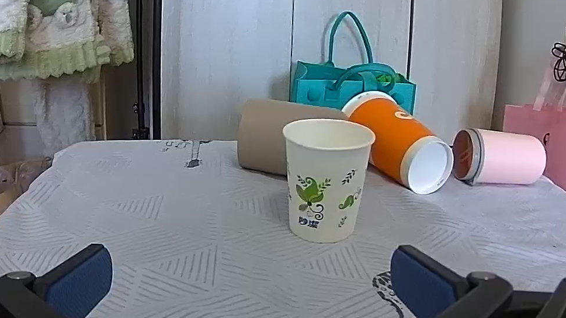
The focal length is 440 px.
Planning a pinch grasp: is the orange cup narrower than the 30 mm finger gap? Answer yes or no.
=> no
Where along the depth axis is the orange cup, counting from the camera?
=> 409 mm
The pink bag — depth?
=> 859 mm
